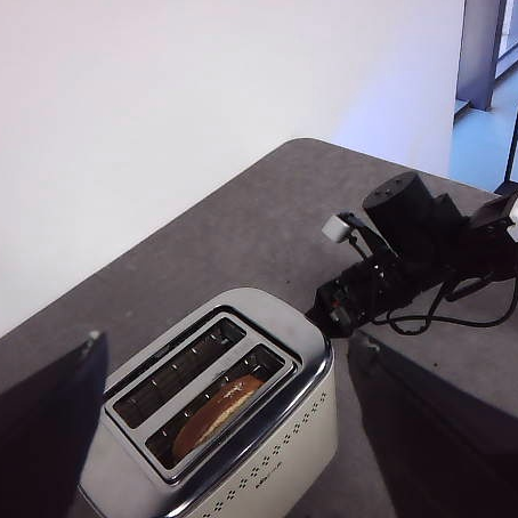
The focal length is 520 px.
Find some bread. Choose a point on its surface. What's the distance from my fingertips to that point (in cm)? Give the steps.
Where the fingertips would meet: at (229, 349), depth ≈ 13.3 cm
Bread: at (235, 393), depth ≈ 45.9 cm
Ahead = object depth − fingertip depth = 45.9 − 13.3 = 32.6 cm
Right of the fingertips ≈ 0.5 cm
Down from the fingertips ≈ 10.5 cm
Total distance = √(ahead² + right² + down²) = √(32.6² + 0.5² + 10.5²) = 34.3 cm
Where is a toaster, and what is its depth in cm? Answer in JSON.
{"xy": [265, 454], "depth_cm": 43.6}
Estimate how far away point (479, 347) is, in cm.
66.4
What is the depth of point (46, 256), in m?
0.81
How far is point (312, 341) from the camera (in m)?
0.49
